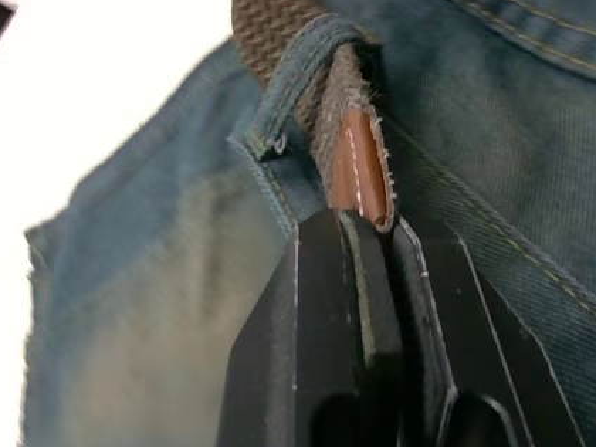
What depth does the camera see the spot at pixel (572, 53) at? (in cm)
Around 11.9 cm.
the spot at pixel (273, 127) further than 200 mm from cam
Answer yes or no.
no
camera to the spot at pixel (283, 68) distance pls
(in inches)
Close to 4.6 in.
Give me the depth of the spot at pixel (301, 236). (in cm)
Depth: 7.5 cm.
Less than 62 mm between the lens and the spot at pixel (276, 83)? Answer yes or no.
no
